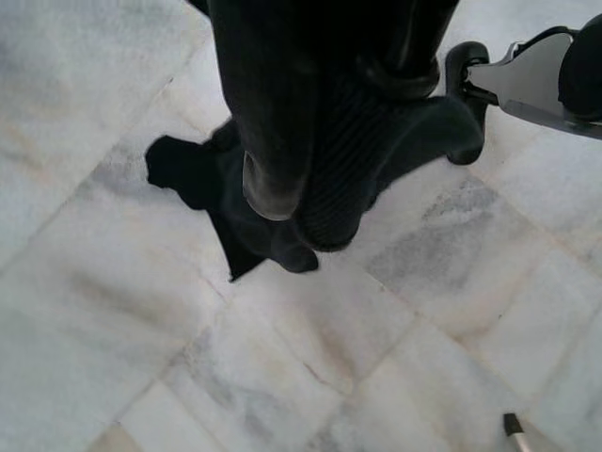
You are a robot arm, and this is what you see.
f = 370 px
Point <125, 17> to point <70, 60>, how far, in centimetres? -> 11.3 centimetres
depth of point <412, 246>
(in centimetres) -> 64.2 centimetres
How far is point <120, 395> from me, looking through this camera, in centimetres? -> 65.0 centimetres
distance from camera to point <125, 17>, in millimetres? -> 596 millimetres
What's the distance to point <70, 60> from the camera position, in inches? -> 23.7 inches
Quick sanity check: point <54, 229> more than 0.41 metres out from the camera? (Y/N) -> Y
